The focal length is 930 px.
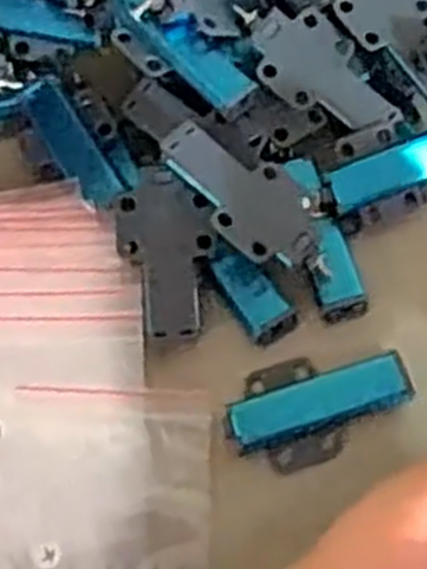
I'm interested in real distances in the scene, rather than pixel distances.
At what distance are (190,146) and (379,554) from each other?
0.632 ft

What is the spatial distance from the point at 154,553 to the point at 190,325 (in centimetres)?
9.0

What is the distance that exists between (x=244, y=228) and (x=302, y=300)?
0.134 feet

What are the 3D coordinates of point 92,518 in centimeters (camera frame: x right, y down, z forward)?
(-4.5, 8.8, 37.2)

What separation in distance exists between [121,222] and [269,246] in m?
0.07

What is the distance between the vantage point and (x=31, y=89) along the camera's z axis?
43.5cm

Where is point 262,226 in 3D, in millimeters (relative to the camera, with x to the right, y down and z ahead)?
(21, -25, 396)

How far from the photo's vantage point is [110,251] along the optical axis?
403 mm

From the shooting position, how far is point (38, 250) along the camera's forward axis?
0.40 meters

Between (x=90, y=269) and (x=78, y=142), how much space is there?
63 mm

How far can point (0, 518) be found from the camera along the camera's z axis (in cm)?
36.9

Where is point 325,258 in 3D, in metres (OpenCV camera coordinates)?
(0.048, -0.011, 0.402)

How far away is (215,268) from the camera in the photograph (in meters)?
0.41

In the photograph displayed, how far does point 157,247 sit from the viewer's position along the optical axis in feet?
1.32

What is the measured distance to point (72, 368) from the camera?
0.39 meters

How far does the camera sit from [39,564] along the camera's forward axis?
1.201 feet

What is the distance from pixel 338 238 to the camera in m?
0.41
